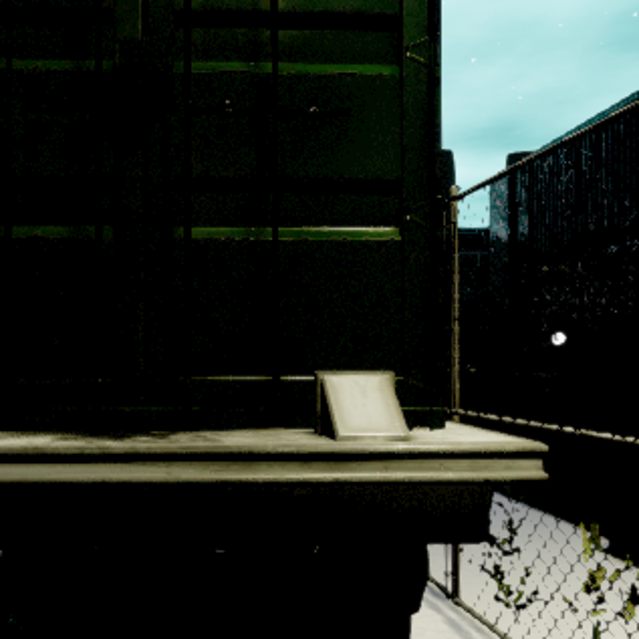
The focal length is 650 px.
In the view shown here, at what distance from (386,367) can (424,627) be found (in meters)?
2.32

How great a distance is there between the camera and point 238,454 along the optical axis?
2204 millimetres

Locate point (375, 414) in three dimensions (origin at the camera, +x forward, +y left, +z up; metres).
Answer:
(2.47, -0.19, -0.36)

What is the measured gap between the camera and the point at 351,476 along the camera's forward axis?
2.29m

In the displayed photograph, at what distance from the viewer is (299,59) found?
2.89 meters

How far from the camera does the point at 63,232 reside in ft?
8.54

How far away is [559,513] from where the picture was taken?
27.2 ft

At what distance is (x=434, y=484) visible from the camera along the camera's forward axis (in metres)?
2.36

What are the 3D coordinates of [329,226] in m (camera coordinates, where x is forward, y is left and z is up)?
(2.87, -0.02, 0.39)

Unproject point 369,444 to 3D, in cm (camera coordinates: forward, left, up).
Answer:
(232, -16, -45)

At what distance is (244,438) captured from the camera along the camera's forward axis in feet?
7.89

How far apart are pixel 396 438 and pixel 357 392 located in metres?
0.25

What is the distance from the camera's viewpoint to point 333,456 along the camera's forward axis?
7.49 ft

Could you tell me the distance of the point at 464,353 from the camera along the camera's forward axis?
526 inches
